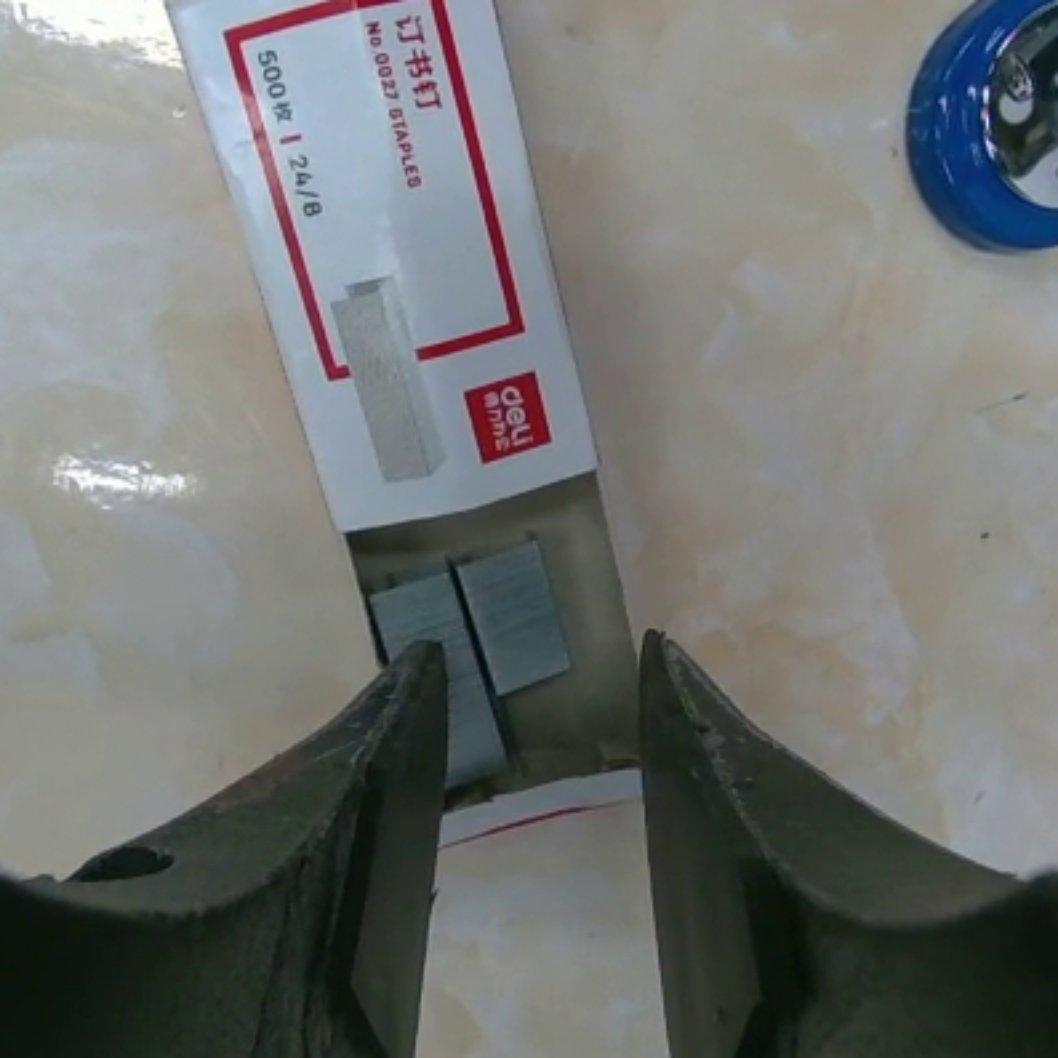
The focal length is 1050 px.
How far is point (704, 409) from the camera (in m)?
0.160
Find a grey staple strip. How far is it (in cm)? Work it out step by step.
Location: (371, 323)
Opposite edges: (358, 283), (419, 479)
Apparent size = sqrt((419 - 358)^2 + (479 - 283)^2) = 205 px
True size ≈ 2.6 cm
Distance = focal length * true size / apparent size = 1050 * 2.6 / 205 = 13.3 cm
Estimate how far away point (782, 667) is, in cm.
17.4
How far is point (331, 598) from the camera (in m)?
0.158
